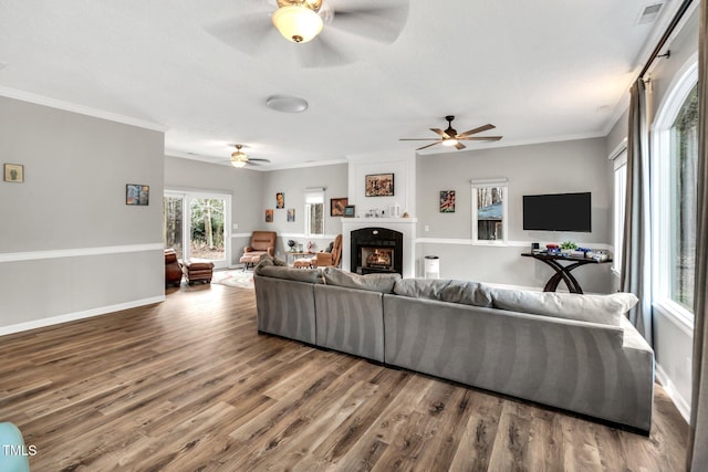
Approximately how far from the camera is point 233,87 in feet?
12.5

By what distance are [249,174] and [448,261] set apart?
5902 millimetres

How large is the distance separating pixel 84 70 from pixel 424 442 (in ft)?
14.5

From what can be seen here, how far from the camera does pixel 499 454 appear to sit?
1879 millimetres

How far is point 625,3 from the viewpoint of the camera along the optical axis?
2.36 m

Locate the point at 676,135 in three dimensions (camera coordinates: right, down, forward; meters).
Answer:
(2.72, -0.85, 2.83)

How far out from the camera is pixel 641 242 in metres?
3.00

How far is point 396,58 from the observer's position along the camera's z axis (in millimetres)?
3105

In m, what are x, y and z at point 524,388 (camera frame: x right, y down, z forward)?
(1.21, 1.08, 2.37)

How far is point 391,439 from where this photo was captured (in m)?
2.02

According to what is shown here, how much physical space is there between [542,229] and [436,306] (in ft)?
14.0

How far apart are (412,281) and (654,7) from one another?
263 cm

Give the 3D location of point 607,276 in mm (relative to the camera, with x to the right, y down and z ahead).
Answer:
(4110, 663, 5430)

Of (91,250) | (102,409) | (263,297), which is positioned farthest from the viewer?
(91,250)

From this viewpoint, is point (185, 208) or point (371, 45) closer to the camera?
point (371, 45)

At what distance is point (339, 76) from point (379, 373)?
2.94 meters

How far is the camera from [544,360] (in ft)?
7.52

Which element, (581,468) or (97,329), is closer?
(581,468)

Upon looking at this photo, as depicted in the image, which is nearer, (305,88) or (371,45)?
(371,45)

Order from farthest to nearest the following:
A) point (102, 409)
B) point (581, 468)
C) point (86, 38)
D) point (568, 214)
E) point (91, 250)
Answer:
1. point (568, 214)
2. point (91, 250)
3. point (86, 38)
4. point (102, 409)
5. point (581, 468)

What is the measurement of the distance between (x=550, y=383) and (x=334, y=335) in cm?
181

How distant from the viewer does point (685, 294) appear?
266 centimetres

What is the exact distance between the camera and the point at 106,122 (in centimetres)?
461
